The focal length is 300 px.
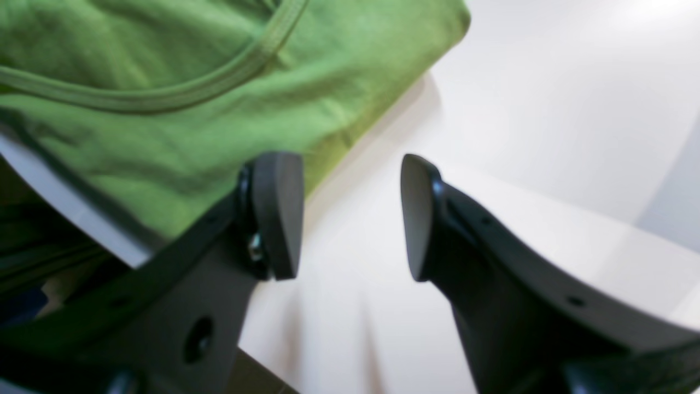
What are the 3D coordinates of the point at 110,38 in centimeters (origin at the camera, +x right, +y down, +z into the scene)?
(-11.8, -7.8, 14.5)

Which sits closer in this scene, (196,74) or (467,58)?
(196,74)

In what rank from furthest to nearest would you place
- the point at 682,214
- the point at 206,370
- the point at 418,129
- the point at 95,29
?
1. the point at 682,214
2. the point at 418,129
3. the point at 95,29
4. the point at 206,370

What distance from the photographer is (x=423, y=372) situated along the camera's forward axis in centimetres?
21.7

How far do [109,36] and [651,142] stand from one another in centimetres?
40.3

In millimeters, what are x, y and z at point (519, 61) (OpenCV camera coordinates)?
(126, -101, 221)

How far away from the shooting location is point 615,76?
0.246m

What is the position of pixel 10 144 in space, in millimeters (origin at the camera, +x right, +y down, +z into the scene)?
(-174, -27, 150)

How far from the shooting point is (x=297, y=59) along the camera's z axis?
6.10 inches

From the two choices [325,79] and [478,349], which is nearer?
[478,349]

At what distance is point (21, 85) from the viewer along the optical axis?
14.0 cm

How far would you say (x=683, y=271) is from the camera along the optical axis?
0.284m

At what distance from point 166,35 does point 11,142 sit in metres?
0.096

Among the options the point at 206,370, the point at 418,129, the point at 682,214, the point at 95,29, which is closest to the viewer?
the point at 206,370

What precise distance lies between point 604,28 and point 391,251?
0.251 metres

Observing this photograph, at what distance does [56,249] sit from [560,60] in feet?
1.471

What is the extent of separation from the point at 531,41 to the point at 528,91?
3.7 cm

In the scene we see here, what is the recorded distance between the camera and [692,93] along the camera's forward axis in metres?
0.271

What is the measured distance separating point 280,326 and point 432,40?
0.619ft

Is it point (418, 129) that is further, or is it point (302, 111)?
point (418, 129)

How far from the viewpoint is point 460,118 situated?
0.695 ft

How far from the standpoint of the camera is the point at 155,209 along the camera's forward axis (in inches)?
5.99

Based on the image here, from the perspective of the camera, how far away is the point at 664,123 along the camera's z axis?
10.41 inches
